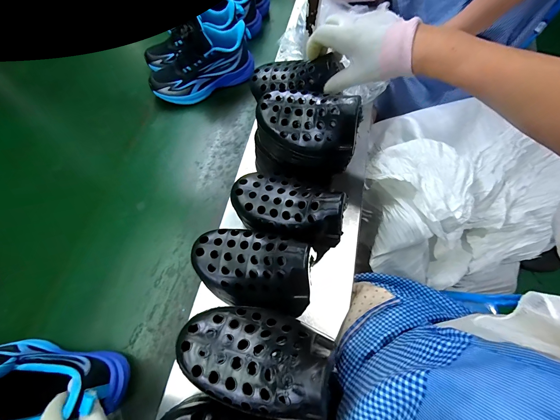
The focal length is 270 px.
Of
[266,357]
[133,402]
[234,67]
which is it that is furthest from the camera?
[234,67]

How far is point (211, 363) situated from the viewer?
0.234 meters

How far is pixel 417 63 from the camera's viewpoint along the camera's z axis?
0.292m

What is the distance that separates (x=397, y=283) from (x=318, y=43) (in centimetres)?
37.6

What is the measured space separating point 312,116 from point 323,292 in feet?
1.506

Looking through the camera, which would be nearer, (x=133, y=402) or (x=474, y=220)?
(x=133, y=402)

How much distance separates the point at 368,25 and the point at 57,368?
540 mm

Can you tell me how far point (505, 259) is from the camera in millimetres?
666

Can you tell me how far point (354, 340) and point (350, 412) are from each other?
0.299 ft

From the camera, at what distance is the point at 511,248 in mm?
649

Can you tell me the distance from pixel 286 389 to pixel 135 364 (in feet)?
1.015

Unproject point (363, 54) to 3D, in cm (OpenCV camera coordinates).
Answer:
(9.7, -18.1, 31.5)

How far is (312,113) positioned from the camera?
0.343 metres

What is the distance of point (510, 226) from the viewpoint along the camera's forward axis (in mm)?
638

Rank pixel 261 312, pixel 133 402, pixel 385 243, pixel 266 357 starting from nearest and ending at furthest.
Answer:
pixel 266 357
pixel 261 312
pixel 133 402
pixel 385 243

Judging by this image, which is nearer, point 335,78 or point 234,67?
point 335,78

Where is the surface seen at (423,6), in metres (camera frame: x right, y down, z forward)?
(0.409, -0.578, 0.769)

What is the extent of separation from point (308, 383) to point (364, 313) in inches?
8.31

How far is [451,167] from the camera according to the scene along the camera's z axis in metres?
0.565

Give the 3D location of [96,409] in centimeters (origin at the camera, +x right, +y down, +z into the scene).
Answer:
(-20.5, 22.4, 30.3)

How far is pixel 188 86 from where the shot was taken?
58.2 centimetres

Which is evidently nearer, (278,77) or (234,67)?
(278,77)

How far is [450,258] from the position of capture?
2.074 ft
